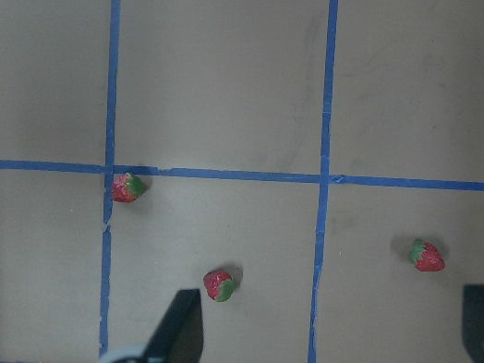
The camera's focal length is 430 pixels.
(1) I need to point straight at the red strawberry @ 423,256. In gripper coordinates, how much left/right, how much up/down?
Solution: Go 12.3cm to the right and 9.8cm down.
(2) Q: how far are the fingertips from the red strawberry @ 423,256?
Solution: 34.0cm, roughly.
